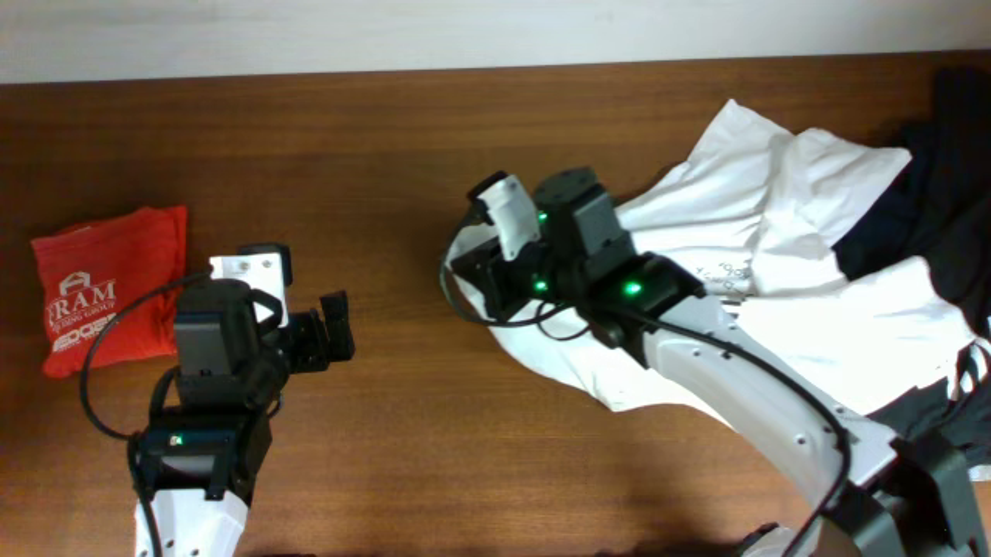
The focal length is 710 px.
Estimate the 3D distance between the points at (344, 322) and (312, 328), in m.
0.034
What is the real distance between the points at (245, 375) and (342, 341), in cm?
12.0
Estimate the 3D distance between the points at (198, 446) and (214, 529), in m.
0.061
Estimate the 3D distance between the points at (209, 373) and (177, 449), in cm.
6.2
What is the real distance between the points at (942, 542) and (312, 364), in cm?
52.3
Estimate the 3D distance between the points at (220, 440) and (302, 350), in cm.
17.2
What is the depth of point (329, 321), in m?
0.684
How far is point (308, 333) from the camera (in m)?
0.666
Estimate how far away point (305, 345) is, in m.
0.672
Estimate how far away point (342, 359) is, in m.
0.700
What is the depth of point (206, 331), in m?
0.528
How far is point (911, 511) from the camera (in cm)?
47.0
